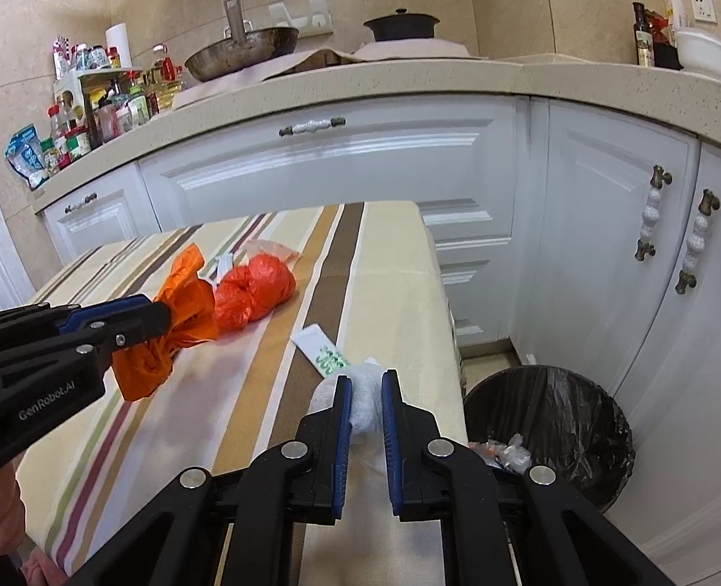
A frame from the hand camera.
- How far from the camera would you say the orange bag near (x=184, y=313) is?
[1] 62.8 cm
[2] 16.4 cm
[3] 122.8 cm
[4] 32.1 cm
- 2
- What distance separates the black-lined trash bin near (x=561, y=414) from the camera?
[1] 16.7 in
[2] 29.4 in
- 1
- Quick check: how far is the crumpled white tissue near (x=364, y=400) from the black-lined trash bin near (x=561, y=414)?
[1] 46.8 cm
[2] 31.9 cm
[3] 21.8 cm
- 1
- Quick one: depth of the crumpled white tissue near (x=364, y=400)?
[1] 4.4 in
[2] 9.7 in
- 1
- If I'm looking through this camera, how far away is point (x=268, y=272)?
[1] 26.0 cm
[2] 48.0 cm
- 1
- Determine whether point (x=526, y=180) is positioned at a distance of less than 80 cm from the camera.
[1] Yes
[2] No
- 1
